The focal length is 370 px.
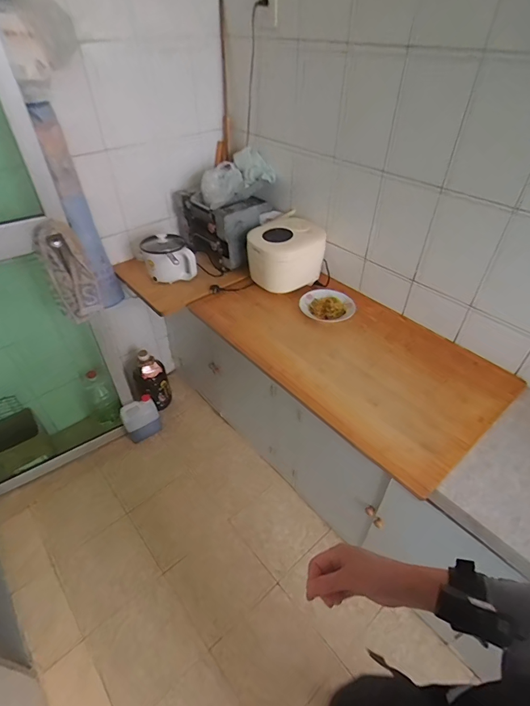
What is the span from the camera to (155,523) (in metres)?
1.52

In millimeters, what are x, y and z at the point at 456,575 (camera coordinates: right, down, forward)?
(230, 267, 442)

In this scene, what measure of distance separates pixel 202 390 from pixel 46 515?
2.870 ft

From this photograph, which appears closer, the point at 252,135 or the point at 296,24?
the point at 296,24

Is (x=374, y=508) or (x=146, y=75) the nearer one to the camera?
(x=374, y=508)

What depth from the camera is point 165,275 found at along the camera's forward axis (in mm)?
1485

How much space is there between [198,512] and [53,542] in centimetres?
57.0

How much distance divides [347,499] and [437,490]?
0.47 metres

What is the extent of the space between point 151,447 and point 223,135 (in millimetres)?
1463

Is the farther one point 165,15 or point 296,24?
point 165,15

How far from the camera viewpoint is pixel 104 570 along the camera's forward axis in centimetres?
137.9

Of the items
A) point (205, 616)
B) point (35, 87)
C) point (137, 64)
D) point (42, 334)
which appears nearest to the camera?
point (35, 87)

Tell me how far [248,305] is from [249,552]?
3.155 ft

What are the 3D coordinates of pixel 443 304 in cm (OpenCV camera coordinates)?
(61.0, -16.7, 127.5)

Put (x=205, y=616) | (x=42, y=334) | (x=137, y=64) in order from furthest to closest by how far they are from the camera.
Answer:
(x=42, y=334) → (x=137, y=64) → (x=205, y=616)

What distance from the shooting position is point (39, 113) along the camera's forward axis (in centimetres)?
114.0

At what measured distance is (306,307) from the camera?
1.36m

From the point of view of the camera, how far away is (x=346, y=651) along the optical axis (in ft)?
3.93

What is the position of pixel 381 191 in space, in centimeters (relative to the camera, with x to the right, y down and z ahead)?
(40.9, -56.9, 132.2)

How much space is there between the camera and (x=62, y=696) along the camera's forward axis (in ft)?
3.57

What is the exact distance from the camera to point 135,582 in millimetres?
1350

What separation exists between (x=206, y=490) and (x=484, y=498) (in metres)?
1.14

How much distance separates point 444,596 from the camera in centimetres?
38.9
